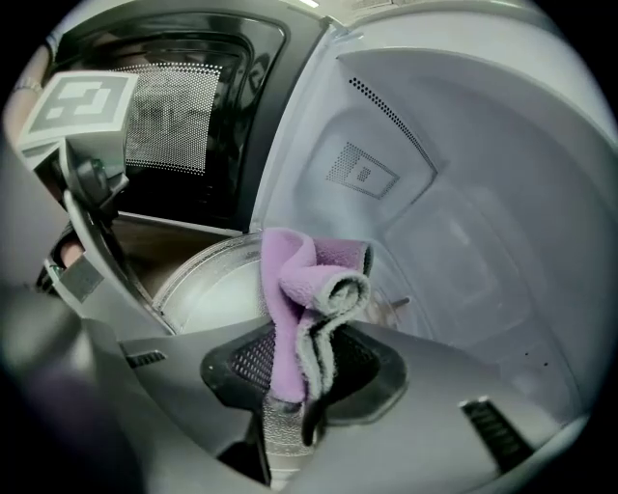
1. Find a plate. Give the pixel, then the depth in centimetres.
(208, 284), 11.2 centimetres
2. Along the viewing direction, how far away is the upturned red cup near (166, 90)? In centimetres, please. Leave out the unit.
no upturned red cup visible
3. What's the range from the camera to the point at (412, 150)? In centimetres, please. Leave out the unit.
14.5
